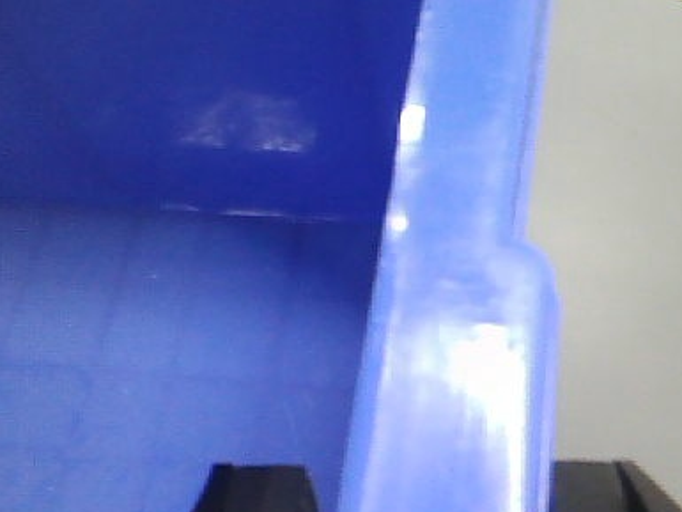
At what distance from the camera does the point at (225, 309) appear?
About 30.2 centimetres

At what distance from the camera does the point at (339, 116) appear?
About 25.9 centimetres

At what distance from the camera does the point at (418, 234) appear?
About 11.2 centimetres

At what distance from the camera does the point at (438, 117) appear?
About 11.5 centimetres

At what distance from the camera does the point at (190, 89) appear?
About 26.5 centimetres

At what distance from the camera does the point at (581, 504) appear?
About 10.1 centimetres

